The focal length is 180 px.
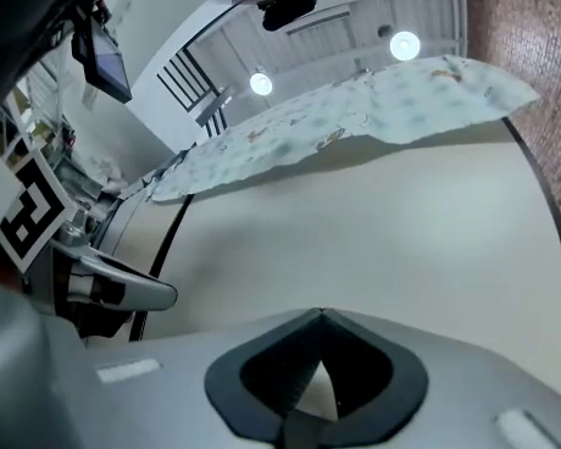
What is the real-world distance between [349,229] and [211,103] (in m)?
3.74

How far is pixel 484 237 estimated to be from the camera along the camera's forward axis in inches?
4.89

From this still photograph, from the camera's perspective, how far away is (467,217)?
0.475 feet

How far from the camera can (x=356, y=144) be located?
29.0 centimetres

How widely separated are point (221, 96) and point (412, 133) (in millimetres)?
3936

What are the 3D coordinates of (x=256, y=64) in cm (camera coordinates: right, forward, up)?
(-71.0, 338.0, 354.8)

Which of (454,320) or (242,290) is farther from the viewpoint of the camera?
(242,290)

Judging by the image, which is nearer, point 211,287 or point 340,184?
point 340,184

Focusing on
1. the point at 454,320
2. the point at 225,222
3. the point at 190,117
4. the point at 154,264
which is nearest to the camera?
the point at 454,320

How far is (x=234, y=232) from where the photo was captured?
39.8cm

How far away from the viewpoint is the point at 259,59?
3.27 metres

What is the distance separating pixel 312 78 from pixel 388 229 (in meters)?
4.37

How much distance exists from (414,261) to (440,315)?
0.07 metres

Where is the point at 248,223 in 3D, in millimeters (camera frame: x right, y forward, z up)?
(-66, 384, 1)

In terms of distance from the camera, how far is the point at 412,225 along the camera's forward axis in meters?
0.19

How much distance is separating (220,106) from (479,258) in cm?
399.0

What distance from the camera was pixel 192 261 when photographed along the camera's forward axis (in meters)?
0.45

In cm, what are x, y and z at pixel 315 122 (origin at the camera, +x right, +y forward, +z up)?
(7.7, 40.6, 24.9)

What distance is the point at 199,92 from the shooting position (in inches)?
112.61

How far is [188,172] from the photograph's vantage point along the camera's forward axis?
30.72 inches

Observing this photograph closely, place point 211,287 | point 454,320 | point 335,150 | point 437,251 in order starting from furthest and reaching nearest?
point 211,287 → point 335,150 → point 437,251 → point 454,320

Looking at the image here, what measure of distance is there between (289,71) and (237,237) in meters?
4.43

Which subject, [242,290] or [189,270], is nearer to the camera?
[242,290]
